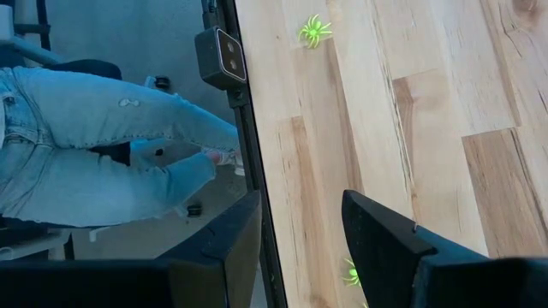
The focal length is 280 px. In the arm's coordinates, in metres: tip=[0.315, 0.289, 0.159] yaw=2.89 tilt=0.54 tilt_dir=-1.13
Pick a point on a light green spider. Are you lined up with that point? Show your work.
Light green spider: pixel (312, 30)
Spot straight below the gripper: (353, 181)
Offset right in the picture ≈ -0.038 m
Offset up in the picture ≈ 0.151 m
Picture right, in the arm's axes = (cos(yaw), sin(yaw)) = (cos(2.89), sin(2.89)) = (-0.969, 0.249)
Picture up, in the arm's axes = (-sin(yaw), cos(yaw)) = (-0.249, -0.969)
Move = offset right * picture right + offset up * picture up = -0.038 * (-0.969, 0.249) + 0.151 * (-0.249, -0.969) = (-0.001, -0.156) m
Goal = tip + move = (0.315, 0.289) + (-0.001, -0.156) = (0.314, 0.133) m
Length of the move = sqrt((-0.001)^2 + (-0.156)^2) = 0.156 m
Lined up (within 0.02 m)? 0.156 >= 0.02, so no
